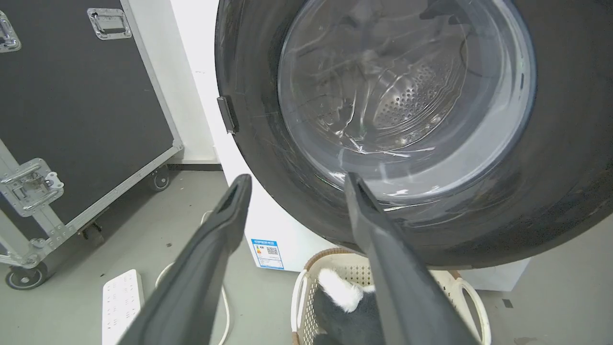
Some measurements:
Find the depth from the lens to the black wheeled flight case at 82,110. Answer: 29.1 inches
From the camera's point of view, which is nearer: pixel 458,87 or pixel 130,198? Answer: pixel 458,87
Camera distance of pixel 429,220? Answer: 14.9 inches
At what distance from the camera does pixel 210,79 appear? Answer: 15.2 inches
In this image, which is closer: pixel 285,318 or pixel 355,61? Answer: pixel 355,61
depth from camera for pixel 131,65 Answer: 35.5 inches
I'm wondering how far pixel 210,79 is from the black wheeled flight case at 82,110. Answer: 26.8 inches
